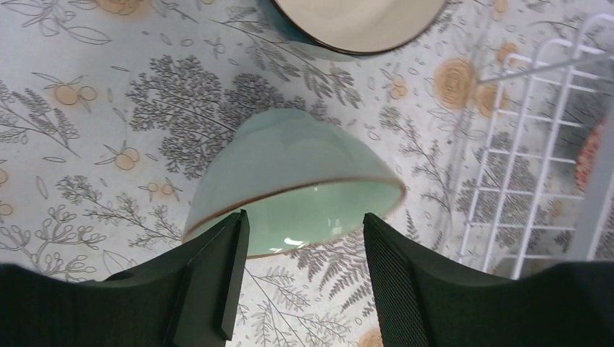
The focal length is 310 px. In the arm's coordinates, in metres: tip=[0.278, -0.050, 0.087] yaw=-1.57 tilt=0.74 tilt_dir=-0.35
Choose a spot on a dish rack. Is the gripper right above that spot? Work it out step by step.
Dish rack: pixel (529, 75)
Spot straight below the gripper: (273, 183)
Gap right in the picture ≈ 0.209 m
Gap up in the picture ≈ 0.081 m
Picture right, in the arm's axes = (cos(yaw), sin(yaw)) = (cos(-1.57), sin(-1.57)) = (0.001, -1.000)
Picture up, in the arm's axes = (-sin(yaw), cos(yaw)) = (1.000, 0.001)
Move = gap right * picture right + gap up * picture up = 0.209 * (0.001, -1.000) + 0.081 * (1.000, 0.001) = (0.081, -0.209) m
Goal = tip + move = (0.278, -0.050) + (0.081, -0.209) = (0.359, -0.259) m
Length of the move = sqrt(0.081^2 + (-0.209)^2) = 0.224 m
Lined up (within 0.02 m)? 0.224 >= 0.02, so no
